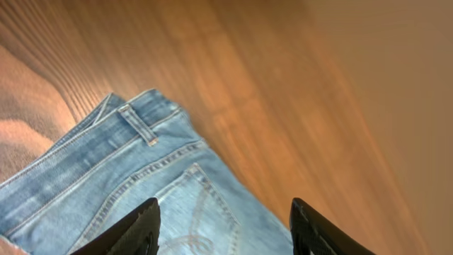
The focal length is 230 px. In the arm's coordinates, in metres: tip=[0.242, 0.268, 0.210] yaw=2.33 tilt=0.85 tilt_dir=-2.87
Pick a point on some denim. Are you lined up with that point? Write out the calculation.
Denim: pixel (132, 156)
Spot straight below the gripper: (142, 196)
Gap right in the picture: about -0.016 m
Gap up in the picture: about 0.050 m
Picture right, in the arm's axes = (cos(yaw), sin(yaw)) = (cos(2.33), sin(2.33)) = (-0.688, 0.725)
Picture up, in the arm's axes = (-sin(yaw), cos(yaw)) = (-0.725, -0.688)
Move = gap right * picture right + gap up * picture up = -0.016 * (-0.688, 0.725) + 0.050 * (-0.725, -0.688) = (-0.025, -0.046) m
New position = tip + move = (0.242, 0.268) + (-0.025, -0.046) = (0.217, 0.222) m
Distance to move = sqrt((-0.025)^2 + (-0.046)^2) = 0.052 m
Lined up (within 0.02 m)? 0.052 >= 0.02, so no
